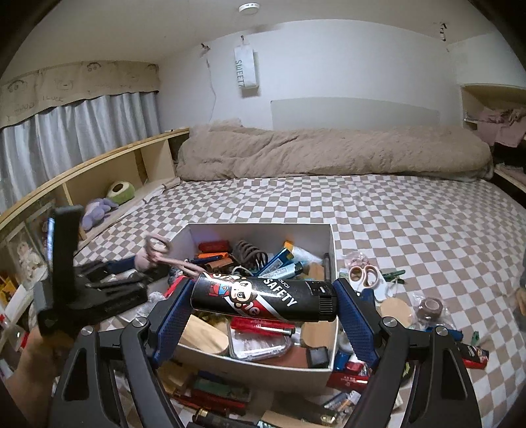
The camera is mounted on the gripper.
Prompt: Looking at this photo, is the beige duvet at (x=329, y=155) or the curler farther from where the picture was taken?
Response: the beige duvet

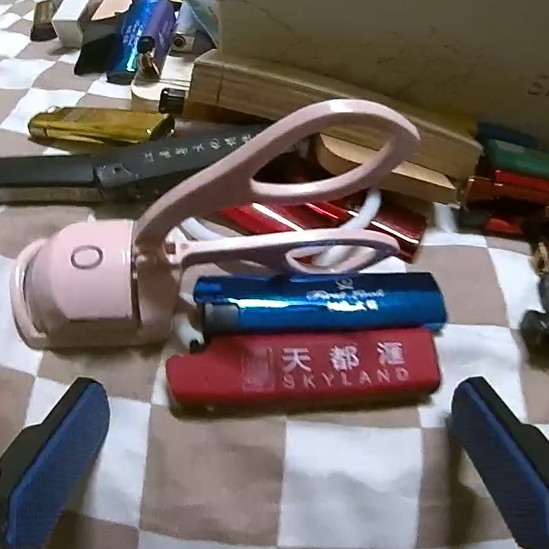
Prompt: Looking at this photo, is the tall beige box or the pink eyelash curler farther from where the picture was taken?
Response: the tall beige box

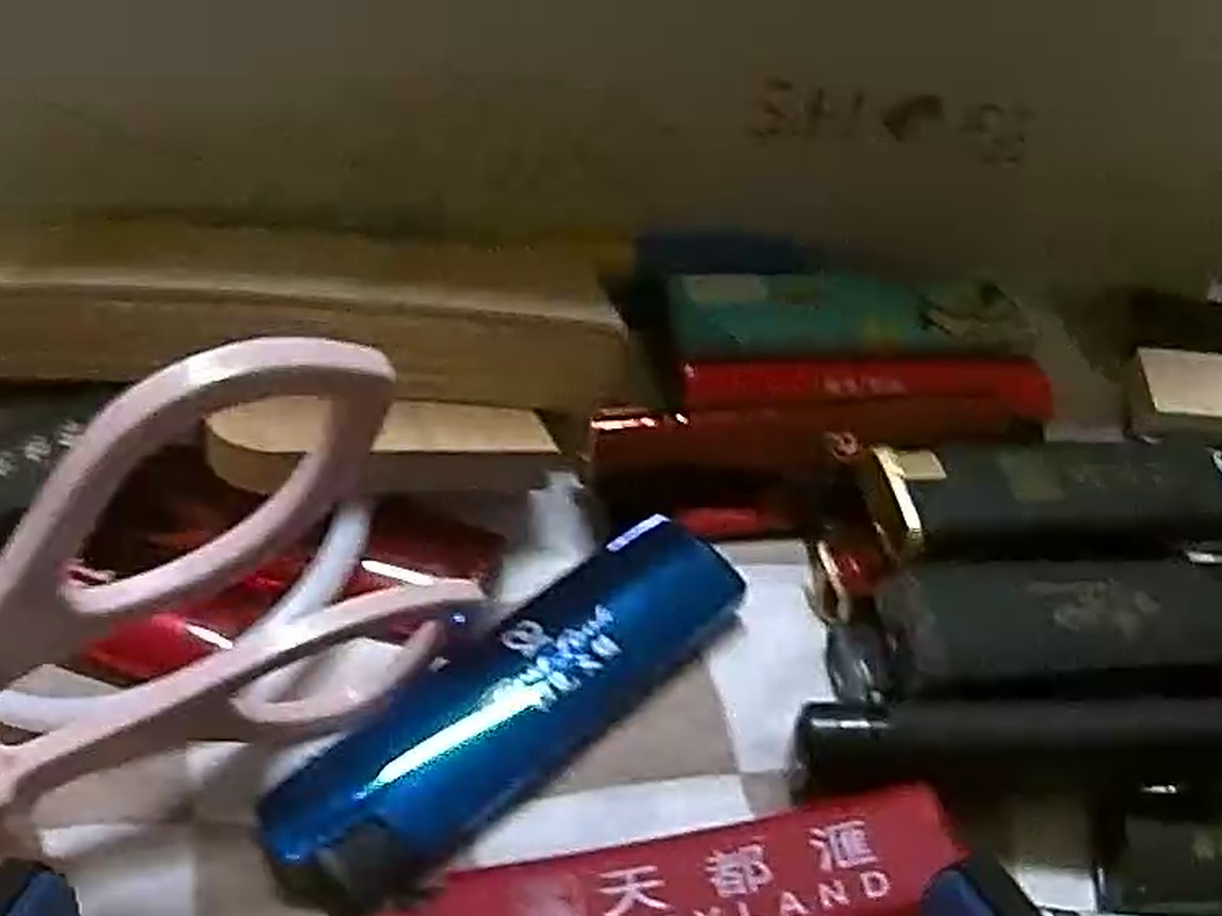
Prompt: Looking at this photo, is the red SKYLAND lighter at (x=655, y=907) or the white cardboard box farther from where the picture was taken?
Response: the white cardboard box

